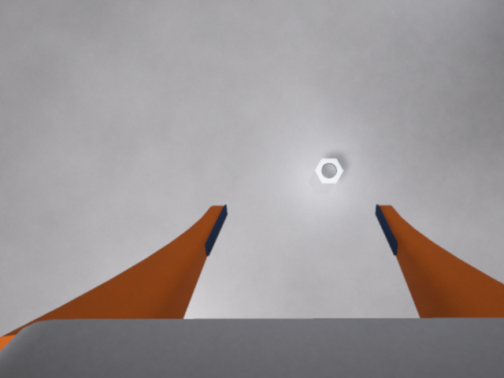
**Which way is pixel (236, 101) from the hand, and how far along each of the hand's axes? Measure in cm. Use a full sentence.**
From the current fingertip position, pixel (236, 101) is reached by moving 4.4 cm left, 2.1 cm up and 12.8 cm forward.

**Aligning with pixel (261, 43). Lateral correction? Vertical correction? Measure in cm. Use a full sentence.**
Pointing the fingers straight at pixel (261, 43) calls for a shift of 2.7 cm left and 5.9 cm up.

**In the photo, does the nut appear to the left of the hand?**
no

